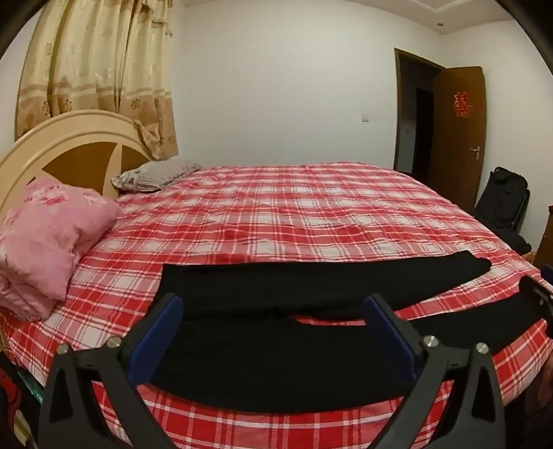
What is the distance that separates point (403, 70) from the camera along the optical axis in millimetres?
2963

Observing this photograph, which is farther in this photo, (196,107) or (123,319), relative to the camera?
(196,107)

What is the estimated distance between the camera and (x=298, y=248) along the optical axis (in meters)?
0.555

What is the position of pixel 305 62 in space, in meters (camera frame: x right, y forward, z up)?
(0.331, 1.869, 1.780)

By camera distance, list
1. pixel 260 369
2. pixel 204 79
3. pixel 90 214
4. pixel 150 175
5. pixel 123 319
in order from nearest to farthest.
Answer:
1. pixel 260 369
2. pixel 123 319
3. pixel 90 214
4. pixel 150 175
5. pixel 204 79

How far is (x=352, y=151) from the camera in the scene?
91.29 inches

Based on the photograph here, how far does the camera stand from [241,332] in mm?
303

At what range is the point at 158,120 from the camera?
4.536 feet

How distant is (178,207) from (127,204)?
35.6 centimetres

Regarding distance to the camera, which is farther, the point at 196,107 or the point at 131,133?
the point at 196,107

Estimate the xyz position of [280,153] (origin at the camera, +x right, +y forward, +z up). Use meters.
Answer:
(0.049, 2.303, 0.787)

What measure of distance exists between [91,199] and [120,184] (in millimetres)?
600

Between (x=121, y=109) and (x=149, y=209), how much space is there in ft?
2.976

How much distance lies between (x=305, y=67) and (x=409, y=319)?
2.467 meters

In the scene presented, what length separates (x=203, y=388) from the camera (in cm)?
21.4

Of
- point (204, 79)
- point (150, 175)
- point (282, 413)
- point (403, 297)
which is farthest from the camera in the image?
point (204, 79)

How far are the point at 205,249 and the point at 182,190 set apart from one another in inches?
23.26

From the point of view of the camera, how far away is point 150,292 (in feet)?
1.274

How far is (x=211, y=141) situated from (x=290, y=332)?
2.316 meters

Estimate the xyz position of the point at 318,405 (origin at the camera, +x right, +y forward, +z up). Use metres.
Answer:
(0.056, 0.200, -0.230)

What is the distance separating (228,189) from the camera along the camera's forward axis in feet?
3.304

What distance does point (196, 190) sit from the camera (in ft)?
3.321
